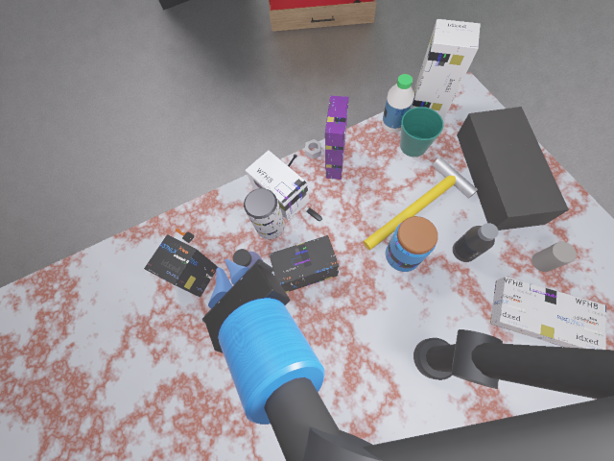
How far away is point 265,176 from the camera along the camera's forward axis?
0.681 meters

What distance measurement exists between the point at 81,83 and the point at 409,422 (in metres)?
2.580

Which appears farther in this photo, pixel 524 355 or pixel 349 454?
pixel 524 355

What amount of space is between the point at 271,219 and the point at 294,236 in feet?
0.341

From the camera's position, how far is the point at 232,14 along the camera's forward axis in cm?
223.9

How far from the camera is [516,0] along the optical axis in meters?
2.120

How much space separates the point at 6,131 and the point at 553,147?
3.152 m

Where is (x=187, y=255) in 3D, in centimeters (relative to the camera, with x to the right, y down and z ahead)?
(-21.5, 4.6, 58.2)

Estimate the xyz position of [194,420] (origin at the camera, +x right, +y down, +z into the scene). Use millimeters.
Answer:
(-209, 351, 598)

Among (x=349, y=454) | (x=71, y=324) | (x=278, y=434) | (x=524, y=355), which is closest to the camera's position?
(x=349, y=454)

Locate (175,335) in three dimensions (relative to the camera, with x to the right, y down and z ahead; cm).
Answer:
(-26.8, 21.4, 65.7)

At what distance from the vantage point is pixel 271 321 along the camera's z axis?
0.274m

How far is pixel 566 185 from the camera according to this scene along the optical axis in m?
0.725

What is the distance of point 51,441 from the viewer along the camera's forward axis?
0.600 metres

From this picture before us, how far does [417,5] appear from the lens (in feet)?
7.089

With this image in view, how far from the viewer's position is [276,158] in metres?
0.695

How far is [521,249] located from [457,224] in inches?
5.34

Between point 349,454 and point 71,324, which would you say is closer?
point 349,454

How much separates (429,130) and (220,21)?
2.090m

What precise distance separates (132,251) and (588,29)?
2787 millimetres

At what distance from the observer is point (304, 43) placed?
2093 mm

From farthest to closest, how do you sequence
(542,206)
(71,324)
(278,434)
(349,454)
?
1. (71,324)
2. (542,206)
3. (278,434)
4. (349,454)

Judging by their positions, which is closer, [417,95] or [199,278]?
[199,278]
